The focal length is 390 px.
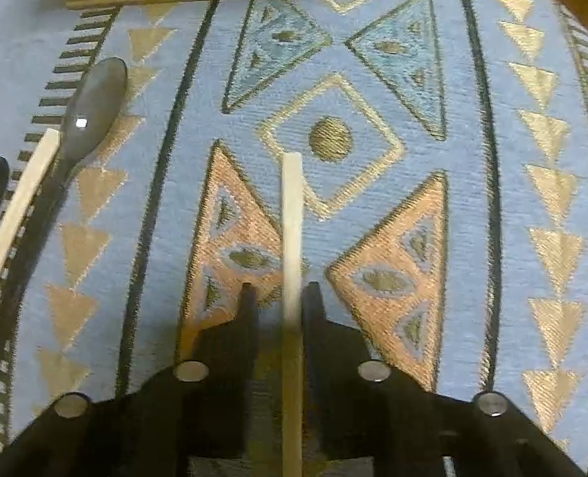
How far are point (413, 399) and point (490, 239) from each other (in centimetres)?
8.3

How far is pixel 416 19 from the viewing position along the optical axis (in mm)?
157

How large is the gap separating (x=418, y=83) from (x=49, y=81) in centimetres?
19.0

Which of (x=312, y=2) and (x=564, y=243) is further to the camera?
(x=312, y=2)

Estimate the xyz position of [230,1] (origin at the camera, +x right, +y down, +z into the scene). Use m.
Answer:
(-0.032, -0.120, 0.170)

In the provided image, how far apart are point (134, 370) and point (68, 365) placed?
0.105ft

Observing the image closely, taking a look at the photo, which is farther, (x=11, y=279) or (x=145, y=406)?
(x=11, y=279)

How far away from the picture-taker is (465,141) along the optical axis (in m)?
0.140

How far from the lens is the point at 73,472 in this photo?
0.169ft

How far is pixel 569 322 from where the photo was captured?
120 millimetres

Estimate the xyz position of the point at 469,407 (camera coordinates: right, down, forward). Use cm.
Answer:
(3.6, 3.6, 6.9)

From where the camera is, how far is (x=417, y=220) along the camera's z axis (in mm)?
135

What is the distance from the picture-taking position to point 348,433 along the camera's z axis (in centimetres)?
6.9

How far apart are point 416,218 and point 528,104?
7.8 centimetres

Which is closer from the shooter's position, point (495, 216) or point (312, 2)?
point (495, 216)

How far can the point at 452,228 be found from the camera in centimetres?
13.3

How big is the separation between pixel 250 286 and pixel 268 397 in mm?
39

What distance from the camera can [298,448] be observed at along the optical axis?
12.0 centimetres

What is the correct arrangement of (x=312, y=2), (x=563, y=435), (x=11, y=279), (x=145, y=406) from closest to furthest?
(x=145, y=406) → (x=563, y=435) → (x=11, y=279) → (x=312, y=2)

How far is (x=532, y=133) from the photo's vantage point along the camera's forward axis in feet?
0.455

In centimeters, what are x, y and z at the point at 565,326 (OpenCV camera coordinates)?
(10.4, 3.6, 12.0)

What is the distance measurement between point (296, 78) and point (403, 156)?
56 millimetres

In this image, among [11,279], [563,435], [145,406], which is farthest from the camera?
[11,279]
